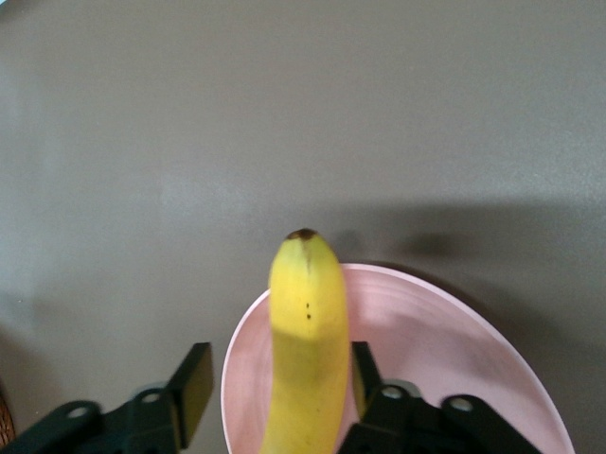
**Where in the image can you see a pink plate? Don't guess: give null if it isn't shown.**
(426, 351)

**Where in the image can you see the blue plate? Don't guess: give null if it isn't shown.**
null

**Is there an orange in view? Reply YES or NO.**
NO

